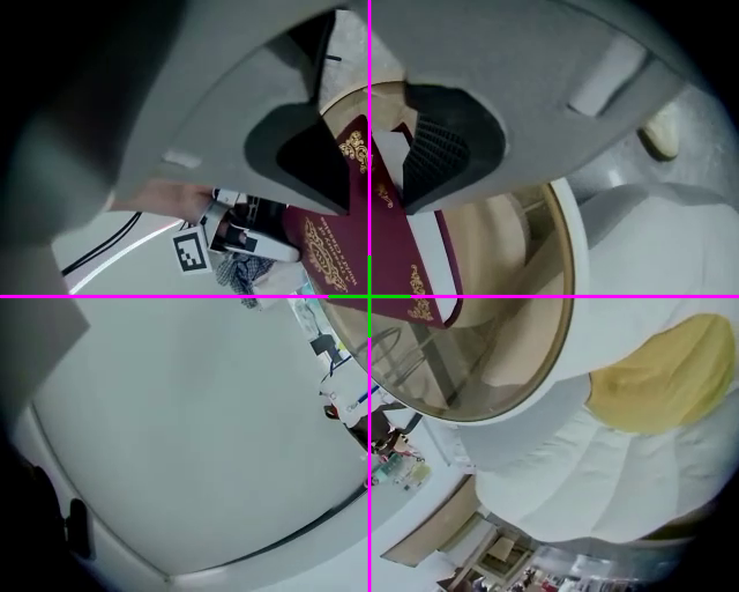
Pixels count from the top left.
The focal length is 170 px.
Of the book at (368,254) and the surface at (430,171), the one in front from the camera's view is the surface at (430,171).
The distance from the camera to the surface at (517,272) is 29.3 cm.
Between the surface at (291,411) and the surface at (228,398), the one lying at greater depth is the surface at (291,411).
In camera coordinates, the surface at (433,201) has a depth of 8.8 cm.
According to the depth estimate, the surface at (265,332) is 68.7 cm from the camera.
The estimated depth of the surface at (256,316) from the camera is 67.7 cm.
